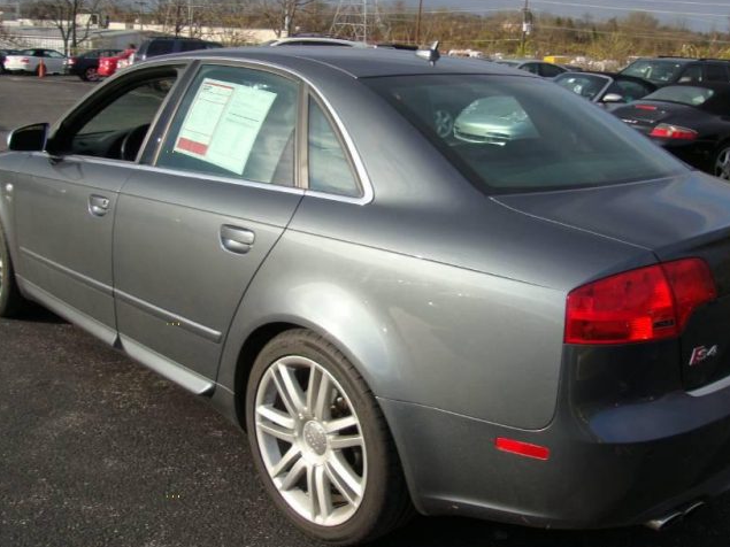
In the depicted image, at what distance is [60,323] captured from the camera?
14.9 feet

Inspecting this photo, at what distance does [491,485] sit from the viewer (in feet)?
7.00

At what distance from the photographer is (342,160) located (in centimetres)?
260

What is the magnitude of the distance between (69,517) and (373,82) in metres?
1.82

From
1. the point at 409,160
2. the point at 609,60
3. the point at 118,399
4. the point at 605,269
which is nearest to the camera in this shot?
the point at 605,269

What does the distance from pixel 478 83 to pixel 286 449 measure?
5.20 feet

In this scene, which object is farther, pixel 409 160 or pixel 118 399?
pixel 118 399

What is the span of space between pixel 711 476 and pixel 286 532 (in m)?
1.36

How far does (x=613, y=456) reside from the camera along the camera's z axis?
197 centimetres

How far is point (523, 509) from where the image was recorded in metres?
2.12

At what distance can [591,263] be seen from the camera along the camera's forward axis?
1.98 meters

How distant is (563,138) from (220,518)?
6.08 feet

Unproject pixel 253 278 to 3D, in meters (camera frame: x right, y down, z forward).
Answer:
(-0.38, 0.02, 2.64)

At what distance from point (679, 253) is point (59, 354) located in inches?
126

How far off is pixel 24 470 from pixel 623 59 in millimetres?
46767

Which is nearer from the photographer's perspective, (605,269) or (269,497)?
(605,269)

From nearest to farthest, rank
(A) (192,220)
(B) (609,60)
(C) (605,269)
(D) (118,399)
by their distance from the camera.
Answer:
(C) (605,269)
(A) (192,220)
(D) (118,399)
(B) (609,60)

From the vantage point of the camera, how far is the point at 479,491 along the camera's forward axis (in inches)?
85.2

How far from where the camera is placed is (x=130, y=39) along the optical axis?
63543 mm

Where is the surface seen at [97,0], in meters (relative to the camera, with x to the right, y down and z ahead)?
(-19.06, -19.47, 55.91)

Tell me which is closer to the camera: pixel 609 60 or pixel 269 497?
pixel 269 497

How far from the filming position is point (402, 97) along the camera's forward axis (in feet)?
8.82

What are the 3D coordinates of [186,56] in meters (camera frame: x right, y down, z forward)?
(-0.78, -0.95, 3.42)
